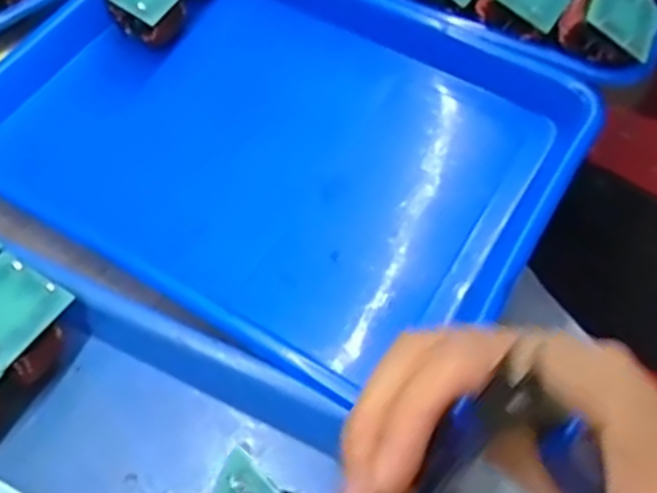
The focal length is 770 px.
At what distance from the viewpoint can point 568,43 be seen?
484 millimetres

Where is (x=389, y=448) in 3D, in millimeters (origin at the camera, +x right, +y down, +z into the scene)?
(15, 49, 201)

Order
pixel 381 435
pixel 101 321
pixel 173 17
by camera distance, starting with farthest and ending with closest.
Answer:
pixel 173 17 > pixel 101 321 > pixel 381 435

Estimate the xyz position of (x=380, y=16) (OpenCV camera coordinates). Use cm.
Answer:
(3.4, -15.3, 49.9)

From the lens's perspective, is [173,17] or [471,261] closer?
[471,261]

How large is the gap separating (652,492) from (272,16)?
405 mm

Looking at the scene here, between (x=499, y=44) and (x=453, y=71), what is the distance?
0.03 m

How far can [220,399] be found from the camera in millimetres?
381

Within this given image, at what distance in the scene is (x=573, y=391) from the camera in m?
0.20

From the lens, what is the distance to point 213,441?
14.72 inches

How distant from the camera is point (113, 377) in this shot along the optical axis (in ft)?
1.24

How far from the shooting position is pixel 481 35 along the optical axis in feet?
1.59

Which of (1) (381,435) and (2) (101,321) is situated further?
(2) (101,321)

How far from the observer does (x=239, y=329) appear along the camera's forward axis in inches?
14.56

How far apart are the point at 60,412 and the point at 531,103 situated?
0.32 metres

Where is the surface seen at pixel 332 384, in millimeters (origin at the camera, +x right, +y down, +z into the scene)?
(1, 61, 362)

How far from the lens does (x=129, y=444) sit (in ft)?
1.21

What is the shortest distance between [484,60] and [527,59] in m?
0.03

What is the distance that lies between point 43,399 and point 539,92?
331 mm

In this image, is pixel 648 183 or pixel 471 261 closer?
pixel 471 261

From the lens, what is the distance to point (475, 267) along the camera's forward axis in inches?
16.53

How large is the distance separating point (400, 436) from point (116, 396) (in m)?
0.21

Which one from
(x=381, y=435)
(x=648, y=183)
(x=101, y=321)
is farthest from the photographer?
(x=648, y=183)
